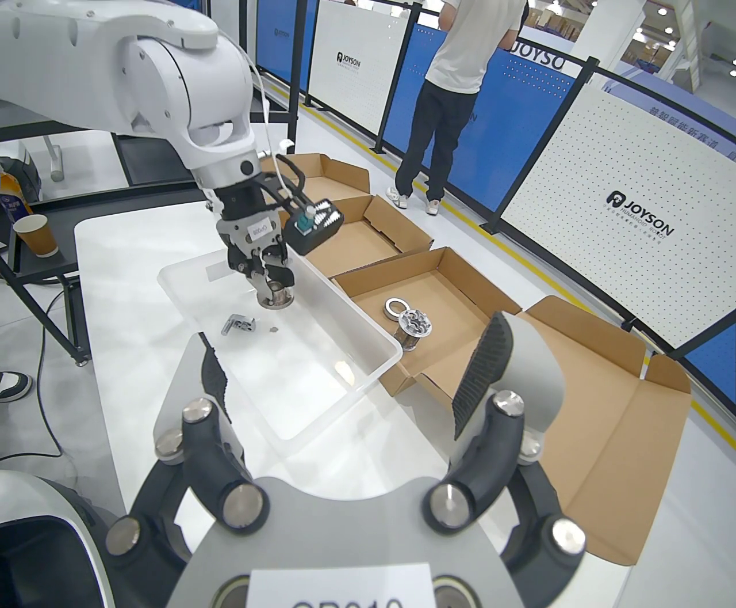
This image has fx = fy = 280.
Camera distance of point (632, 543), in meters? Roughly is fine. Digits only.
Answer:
0.2
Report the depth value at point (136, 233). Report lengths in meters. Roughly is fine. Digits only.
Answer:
0.5
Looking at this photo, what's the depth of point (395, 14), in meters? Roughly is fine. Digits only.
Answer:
2.2
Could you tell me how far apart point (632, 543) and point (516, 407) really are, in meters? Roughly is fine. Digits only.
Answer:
0.3
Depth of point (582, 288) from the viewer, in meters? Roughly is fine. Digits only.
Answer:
1.8
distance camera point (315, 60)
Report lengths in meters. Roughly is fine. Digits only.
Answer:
2.9
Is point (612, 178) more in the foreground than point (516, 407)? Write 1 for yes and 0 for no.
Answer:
0
